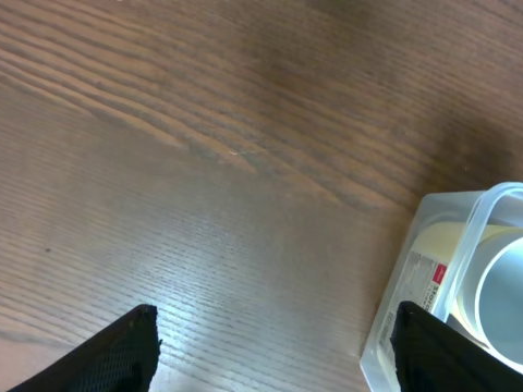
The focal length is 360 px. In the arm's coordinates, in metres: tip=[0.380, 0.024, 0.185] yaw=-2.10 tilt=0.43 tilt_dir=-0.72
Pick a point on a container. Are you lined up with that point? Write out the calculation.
Container: pixel (517, 206)
Where the gripper would land: (246, 229)
Gap right in the image ≈ 0.162 m
Gap up in the image ≈ 0.025 m
Image right, in the arm's axes = (cos(yaw), sin(yaw)) = (cos(-2.10), sin(-2.10)) = (-0.505, -0.863)
Image up, in the arm's axes = (-sin(yaw), cos(yaw)) = (0.863, -0.505)
Move = gap right * image right + gap up * image up = 0.162 * (-0.505, -0.863) + 0.025 * (0.863, -0.505) = (-0.060, -0.152) m
Target = tip + move = (0.380, 0.024) + (-0.060, -0.152) = (0.320, -0.128) m
Distance to move = sqrt((-0.060)^2 + (-0.152)^2) = 0.163 m
Lined up (within 0.02 m)? 0.163 >= 0.02, so no
